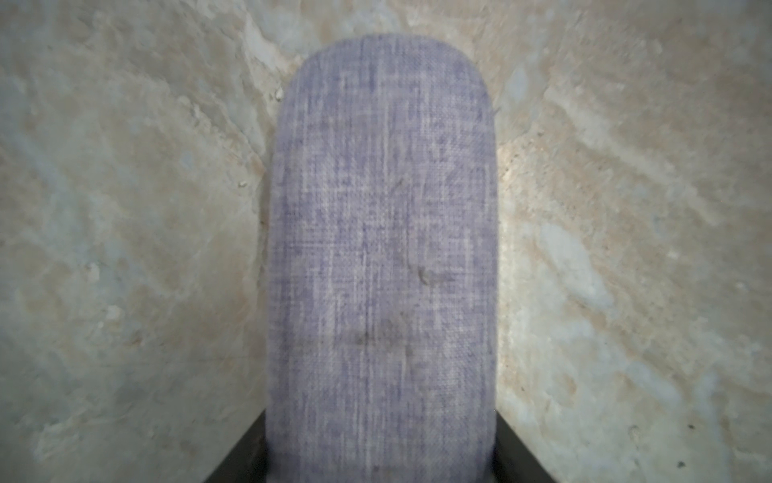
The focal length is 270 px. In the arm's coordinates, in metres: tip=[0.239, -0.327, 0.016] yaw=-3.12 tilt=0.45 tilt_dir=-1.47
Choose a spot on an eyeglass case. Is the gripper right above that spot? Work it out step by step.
Eyeglass case: at (382, 250)
Spot straight below the gripper: (381, 388)
Error right in the picture ≈ 0.001 m
Error up in the picture ≈ 0.049 m
Picture right, in the arm's axes = (cos(yaw), sin(yaw)) = (cos(-3.12), sin(-3.12)) = (-1.000, -0.022)
Picture up, in the arm's axes = (-sin(yaw), cos(yaw)) = (0.022, -1.000)
Move = error right × picture right + error up × picture up = 0.001 × (-1.000, -0.022) + 0.049 × (0.022, -1.000) = (0.000, -0.049) m
New position = tip + move = (0.239, -0.327) + (0.000, -0.049) = (0.239, -0.376) m
Length of the move = √(0.000² + (-0.049)²) = 0.049 m
Lined up (within 0.02 m)? 0.049 ≥ 0.02, so no
